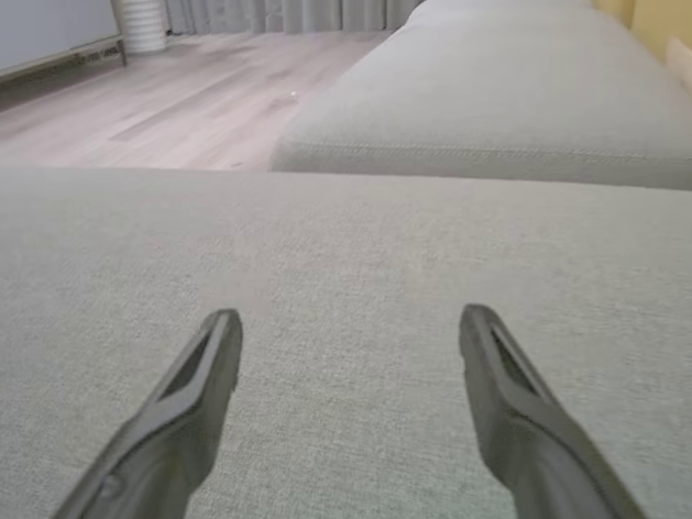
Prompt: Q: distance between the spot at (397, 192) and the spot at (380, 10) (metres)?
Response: 3.661 m.

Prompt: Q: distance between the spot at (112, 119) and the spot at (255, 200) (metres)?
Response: 1.997 m.

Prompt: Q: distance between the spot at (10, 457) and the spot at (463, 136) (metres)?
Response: 0.550 m.

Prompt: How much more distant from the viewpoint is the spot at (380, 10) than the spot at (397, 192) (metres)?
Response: 3.277 m.

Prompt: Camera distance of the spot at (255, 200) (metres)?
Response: 0.410 m.

